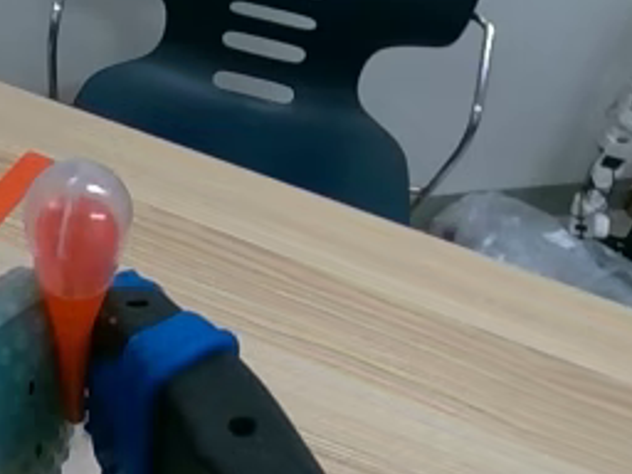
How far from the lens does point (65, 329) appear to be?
0.366ft

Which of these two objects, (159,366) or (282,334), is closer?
(159,366)

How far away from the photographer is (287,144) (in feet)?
3.985

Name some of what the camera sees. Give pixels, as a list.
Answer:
- dropper (75, 233)

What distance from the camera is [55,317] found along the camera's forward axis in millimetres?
110

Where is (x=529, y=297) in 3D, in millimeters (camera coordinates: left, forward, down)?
(-126, 607, 37)

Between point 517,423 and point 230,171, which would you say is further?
point 230,171

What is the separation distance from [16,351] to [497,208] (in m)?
1.851

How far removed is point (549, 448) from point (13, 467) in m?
0.443

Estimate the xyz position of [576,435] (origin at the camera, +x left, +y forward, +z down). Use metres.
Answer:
(-0.134, 0.525, 0.105)

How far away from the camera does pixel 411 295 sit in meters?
0.578

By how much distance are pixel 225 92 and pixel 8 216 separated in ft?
2.494

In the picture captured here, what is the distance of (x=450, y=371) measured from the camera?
1.758 feet

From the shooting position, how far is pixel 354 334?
1.763 feet

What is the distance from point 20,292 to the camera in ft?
0.357

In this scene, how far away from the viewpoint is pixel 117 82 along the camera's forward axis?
1216mm

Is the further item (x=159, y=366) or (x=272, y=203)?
(x=272, y=203)

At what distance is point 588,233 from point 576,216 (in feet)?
0.131
